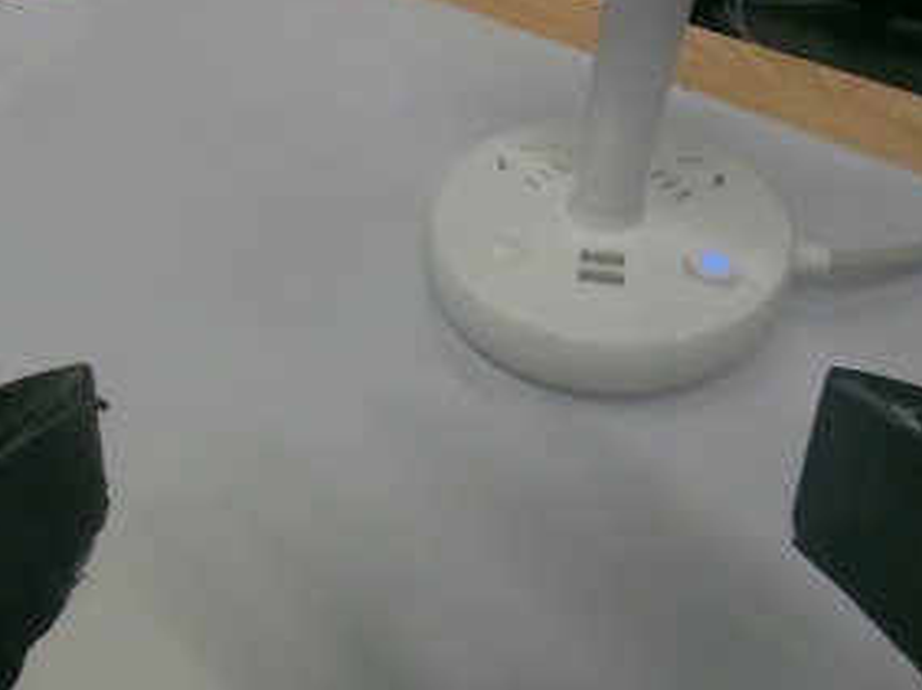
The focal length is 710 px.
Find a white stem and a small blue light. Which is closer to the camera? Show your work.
White stem: pixel (635, 73), depth: about 18.8 cm
Small blue light: pixel (711, 263), depth: about 21.3 cm
Depths: 18.8 < 21.3
Answer: white stem
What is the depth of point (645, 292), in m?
0.211
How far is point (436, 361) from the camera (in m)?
0.238
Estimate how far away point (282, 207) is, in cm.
29.7
